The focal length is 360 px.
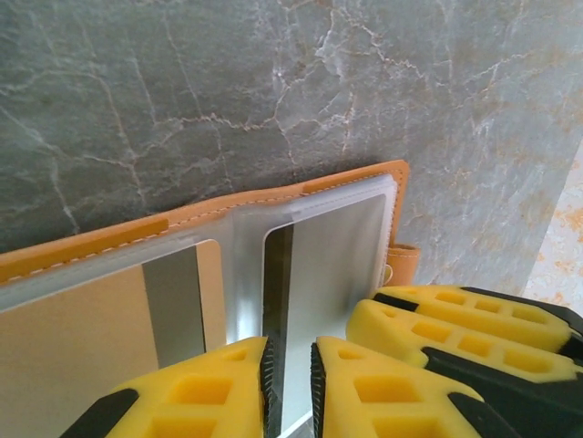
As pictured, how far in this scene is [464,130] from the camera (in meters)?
0.188

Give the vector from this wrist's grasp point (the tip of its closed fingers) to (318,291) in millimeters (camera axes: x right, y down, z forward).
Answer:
(9, -12, 21)

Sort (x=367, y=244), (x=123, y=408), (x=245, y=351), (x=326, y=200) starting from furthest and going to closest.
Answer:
(x=367, y=244) > (x=326, y=200) > (x=245, y=351) > (x=123, y=408)

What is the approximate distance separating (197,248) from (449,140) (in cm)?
14.8

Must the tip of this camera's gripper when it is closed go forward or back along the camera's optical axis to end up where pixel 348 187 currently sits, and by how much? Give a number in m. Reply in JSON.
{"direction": "forward", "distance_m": 0.021}

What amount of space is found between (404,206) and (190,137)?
0.115 metres

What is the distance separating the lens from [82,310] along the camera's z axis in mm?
68

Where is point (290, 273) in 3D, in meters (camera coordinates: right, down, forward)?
(0.001, 0.015, 0.103)

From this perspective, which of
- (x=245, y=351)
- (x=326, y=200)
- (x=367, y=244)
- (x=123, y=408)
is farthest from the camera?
(x=367, y=244)

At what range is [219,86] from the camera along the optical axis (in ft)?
0.275

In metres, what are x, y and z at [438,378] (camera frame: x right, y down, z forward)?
(0.029, 0.030, 0.068)

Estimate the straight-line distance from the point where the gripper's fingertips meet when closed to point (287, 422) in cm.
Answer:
5.6

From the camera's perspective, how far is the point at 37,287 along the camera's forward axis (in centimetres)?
6.2

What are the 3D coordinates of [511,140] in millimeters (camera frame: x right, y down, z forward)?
(157, -56, 249)

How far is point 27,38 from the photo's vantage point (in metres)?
0.058

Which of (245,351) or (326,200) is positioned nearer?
(245,351)

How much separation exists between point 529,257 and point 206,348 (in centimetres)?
47.9

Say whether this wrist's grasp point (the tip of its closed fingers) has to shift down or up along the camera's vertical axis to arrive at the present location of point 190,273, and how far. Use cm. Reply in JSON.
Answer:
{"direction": "up", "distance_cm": 2.2}

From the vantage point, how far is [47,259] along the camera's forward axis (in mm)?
63

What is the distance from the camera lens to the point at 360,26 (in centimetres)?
11.0

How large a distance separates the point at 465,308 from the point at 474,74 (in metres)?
0.119

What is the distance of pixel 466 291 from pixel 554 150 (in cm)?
31.0

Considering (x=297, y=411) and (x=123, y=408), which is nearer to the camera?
(x=123, y=408)

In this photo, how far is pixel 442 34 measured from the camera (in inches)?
5.65

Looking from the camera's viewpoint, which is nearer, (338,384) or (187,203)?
(338,384)

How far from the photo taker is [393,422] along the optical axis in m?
0.058
